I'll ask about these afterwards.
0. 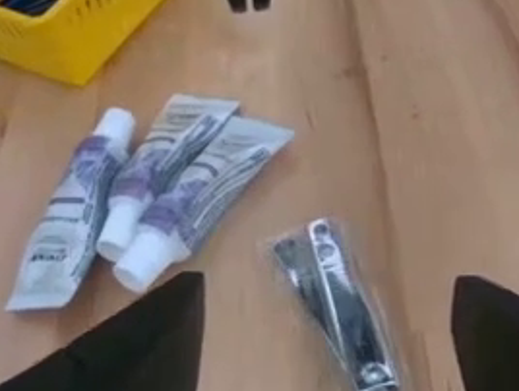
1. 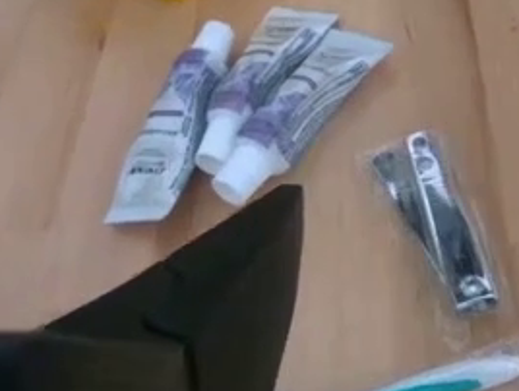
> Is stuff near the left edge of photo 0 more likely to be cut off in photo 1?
No
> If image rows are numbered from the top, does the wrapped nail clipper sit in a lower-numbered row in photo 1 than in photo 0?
Yes
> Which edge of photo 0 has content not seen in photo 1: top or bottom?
Top
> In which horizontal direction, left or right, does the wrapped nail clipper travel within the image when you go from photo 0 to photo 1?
Right
